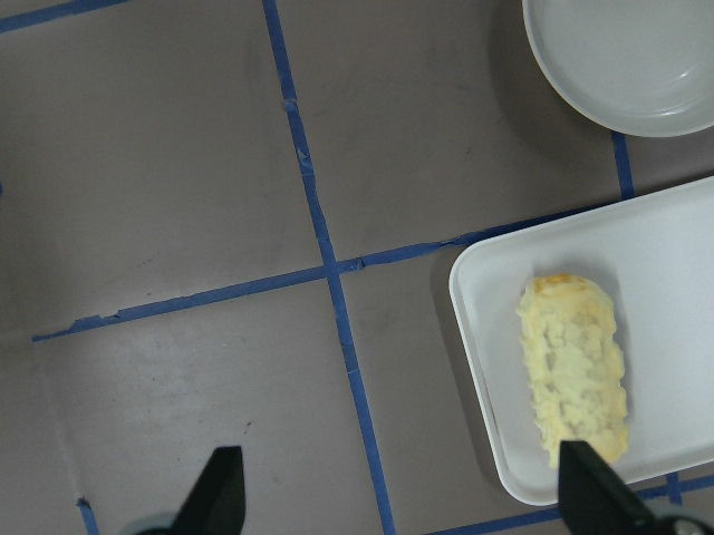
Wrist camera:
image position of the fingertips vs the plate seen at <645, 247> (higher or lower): lower
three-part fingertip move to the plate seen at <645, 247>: right 210 mm, up 46 mm and forward 250 mm
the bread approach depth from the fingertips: 210 mm
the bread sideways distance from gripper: right 140 mm
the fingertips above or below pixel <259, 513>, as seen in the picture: above
